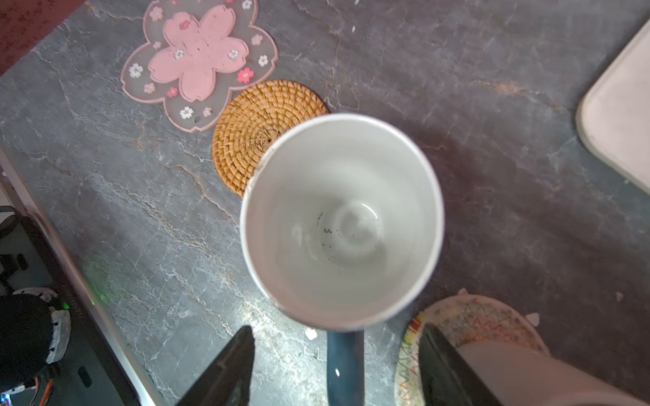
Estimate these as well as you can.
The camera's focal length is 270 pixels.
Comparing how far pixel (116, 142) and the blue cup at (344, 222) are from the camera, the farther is pixel (116, 142).
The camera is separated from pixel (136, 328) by 22.8 centimeters.
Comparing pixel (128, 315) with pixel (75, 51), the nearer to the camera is pixel (128, 315).
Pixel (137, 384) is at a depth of 22.0 centimeters.
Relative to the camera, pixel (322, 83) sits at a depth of 24.3 centimeters.
